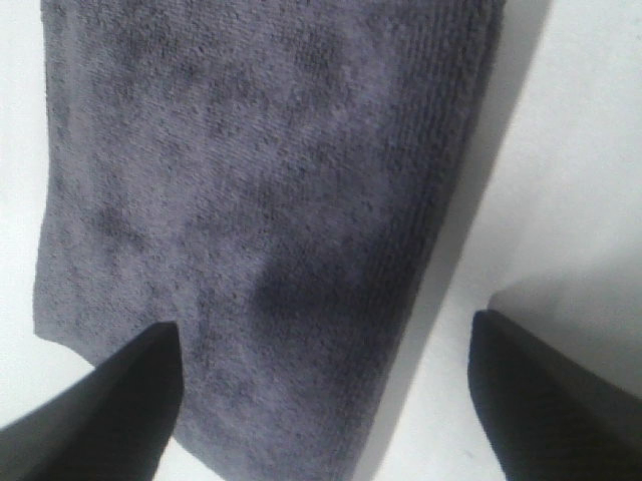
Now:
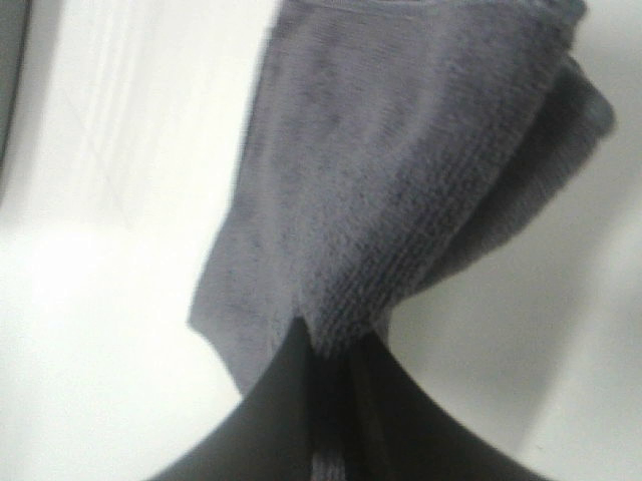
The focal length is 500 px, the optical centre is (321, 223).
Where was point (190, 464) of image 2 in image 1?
on the gripper
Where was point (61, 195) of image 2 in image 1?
out of view
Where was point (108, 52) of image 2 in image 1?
out of view
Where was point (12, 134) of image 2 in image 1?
out of view
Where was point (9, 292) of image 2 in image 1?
out of view
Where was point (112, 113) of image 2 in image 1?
out of view
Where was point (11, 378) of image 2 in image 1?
out of view
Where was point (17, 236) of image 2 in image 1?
out of view
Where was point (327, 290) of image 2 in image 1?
moved
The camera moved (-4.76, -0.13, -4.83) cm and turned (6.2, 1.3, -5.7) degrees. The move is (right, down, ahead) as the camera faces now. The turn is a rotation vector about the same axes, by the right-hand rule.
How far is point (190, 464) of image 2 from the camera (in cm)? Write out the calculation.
Same point in image 1: it moves with the camera, so can't triangulate
Estimated depth: about 6.4 cm
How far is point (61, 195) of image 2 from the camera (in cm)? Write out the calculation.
Same point in image 1: out of view, so can't triangulate
Estimated depth: about 32.7 cm
